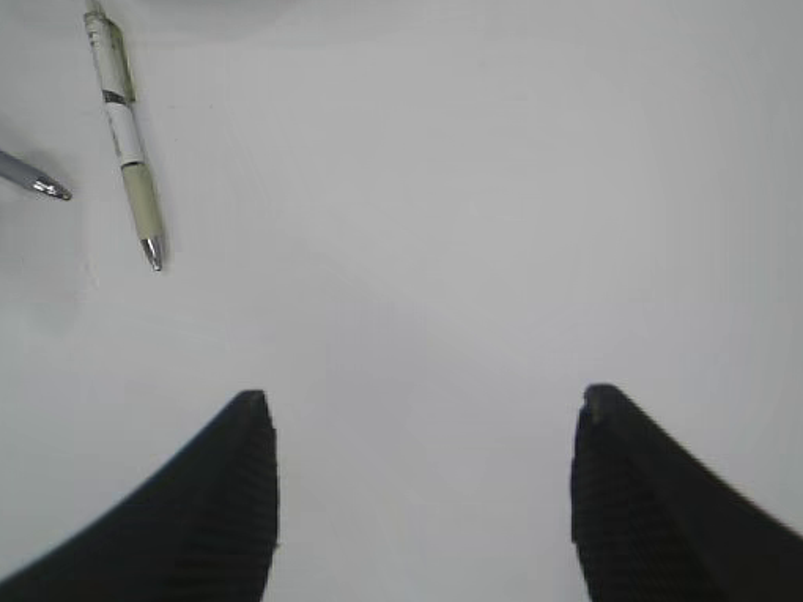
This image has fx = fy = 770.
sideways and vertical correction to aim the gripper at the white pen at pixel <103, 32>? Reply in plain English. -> Needs 6.3 inches left and 0.3 inches up to point at the white pen at pixel <103, 32>.
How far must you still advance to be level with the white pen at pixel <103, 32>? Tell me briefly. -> Roughly 12.5 inches ahead of the tips.
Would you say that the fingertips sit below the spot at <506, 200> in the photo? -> Yes.
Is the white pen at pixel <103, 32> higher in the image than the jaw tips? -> Yes.
